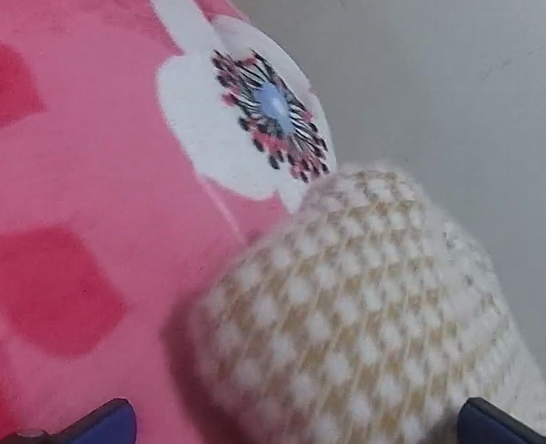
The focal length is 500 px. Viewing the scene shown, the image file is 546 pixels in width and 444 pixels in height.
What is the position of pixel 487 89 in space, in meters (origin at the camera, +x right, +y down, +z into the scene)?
(0.434, -0.285, 0.935)

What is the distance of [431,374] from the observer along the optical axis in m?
0.14

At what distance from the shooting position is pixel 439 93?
0.98m

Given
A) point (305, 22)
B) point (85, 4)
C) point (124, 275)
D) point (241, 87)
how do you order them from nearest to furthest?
point (124, 275) → point (85, 4) → point (241, 87) → point (305, 22)

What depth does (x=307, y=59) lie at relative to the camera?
3.631 ft

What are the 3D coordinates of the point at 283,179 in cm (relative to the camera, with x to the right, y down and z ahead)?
(0.5, -2.3, 26.5)

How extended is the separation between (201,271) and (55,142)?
0.07 metres

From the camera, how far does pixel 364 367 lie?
13.9 centimetres

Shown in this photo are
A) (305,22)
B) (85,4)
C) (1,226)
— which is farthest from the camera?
(305,22)

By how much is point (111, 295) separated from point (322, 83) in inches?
40.08

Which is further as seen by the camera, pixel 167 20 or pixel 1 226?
pixel 167 20

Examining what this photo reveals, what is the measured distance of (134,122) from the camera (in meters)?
0.19

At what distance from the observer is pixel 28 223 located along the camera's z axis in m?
0.13

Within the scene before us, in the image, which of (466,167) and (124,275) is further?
(466,167)

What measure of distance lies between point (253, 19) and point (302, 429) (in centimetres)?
117.3

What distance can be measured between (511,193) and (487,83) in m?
0.23

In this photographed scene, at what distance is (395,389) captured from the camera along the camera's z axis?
0.14 meters

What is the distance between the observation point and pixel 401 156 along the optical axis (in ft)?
3.35

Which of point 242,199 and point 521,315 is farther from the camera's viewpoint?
point 521,315

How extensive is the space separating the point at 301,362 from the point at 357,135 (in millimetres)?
965

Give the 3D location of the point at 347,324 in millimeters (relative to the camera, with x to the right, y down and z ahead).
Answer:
(22, 30, 145)

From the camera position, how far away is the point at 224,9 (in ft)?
1.20

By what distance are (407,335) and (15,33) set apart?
0.17 metres
